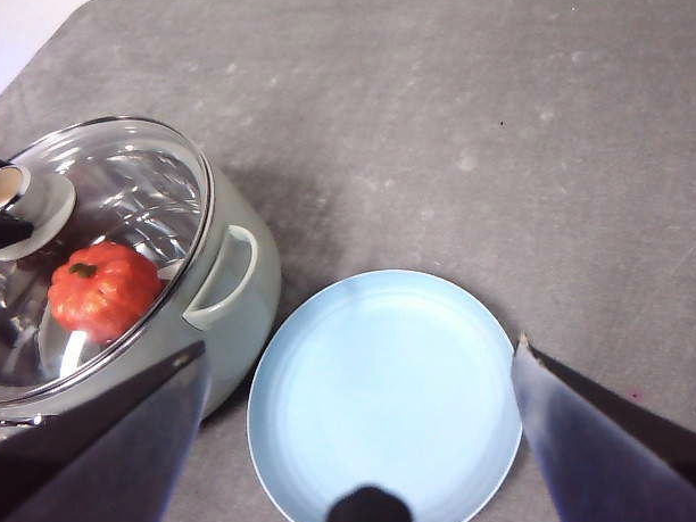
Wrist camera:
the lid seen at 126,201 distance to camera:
0.460 m
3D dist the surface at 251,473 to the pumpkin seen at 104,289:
0.175 m
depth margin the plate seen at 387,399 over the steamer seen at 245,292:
0.055 m
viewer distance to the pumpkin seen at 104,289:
0.383 m
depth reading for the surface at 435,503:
0.335 m
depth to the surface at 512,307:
0.392 m
